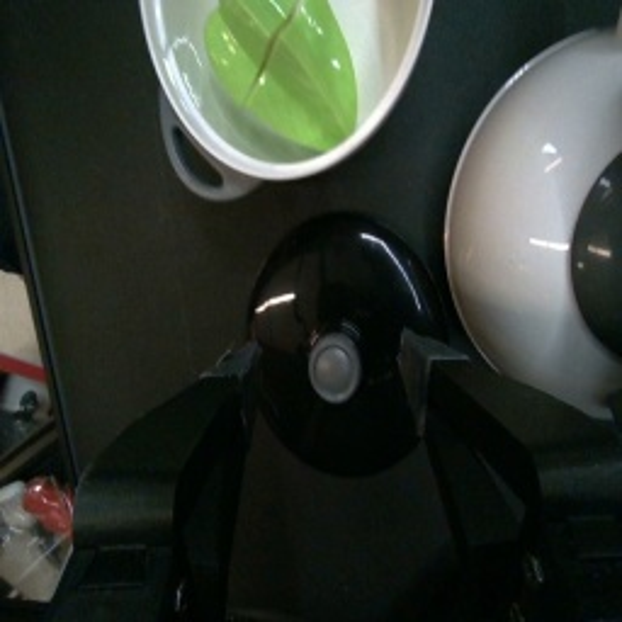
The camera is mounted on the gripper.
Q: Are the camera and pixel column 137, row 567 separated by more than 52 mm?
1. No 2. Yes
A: 2.
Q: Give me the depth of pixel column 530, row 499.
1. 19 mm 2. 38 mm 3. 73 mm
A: 3.
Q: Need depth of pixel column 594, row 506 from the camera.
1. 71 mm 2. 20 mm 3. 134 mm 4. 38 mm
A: 1.
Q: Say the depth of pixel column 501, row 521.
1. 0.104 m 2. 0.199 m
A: 1.
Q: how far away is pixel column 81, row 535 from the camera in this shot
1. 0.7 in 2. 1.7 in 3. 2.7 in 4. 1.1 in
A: 3.
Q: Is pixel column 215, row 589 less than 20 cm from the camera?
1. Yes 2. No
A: 1.
